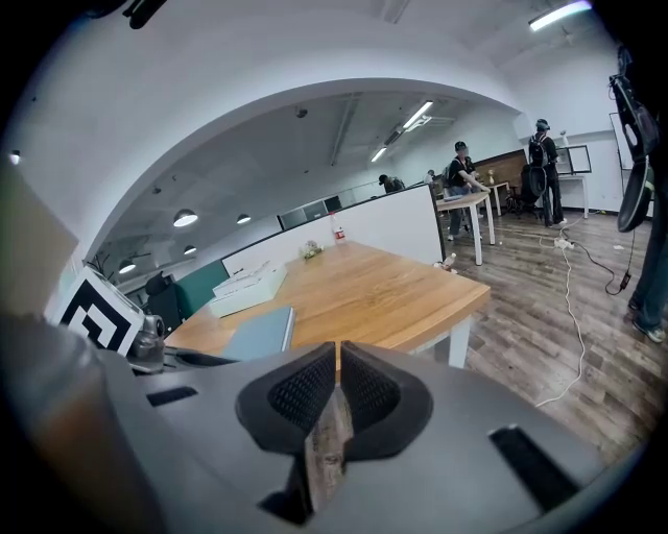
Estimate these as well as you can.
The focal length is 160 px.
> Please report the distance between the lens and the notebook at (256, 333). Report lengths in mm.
~291 mm.
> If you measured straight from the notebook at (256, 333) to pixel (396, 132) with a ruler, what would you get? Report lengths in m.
~5.589 m.
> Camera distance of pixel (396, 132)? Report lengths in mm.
~3680 mm.
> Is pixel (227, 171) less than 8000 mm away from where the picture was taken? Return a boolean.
True
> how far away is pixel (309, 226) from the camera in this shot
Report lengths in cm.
~107.3 cm.
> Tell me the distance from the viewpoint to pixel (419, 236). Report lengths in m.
~1.219 m.
